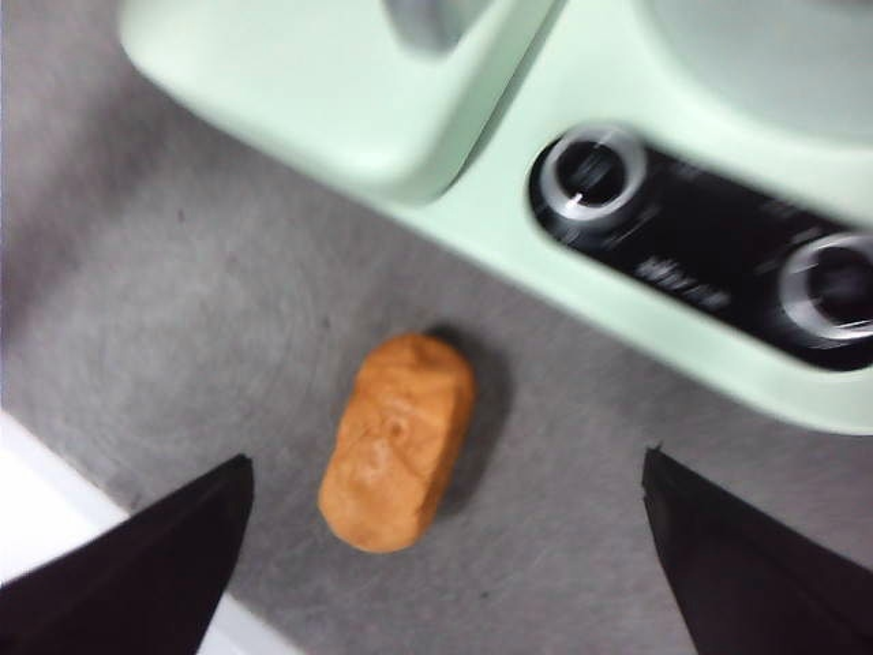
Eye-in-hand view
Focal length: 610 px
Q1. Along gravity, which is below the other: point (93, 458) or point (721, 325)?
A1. Point (93, 458)

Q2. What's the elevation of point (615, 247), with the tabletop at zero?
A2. 58 mm

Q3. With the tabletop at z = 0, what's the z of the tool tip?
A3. 163 mm

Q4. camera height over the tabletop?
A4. 285 mm

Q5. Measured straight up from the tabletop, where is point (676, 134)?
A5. 54 mm

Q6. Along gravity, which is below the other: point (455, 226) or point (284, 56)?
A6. Point (455, 226)

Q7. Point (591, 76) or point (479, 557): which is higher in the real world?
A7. Point (591, 76)

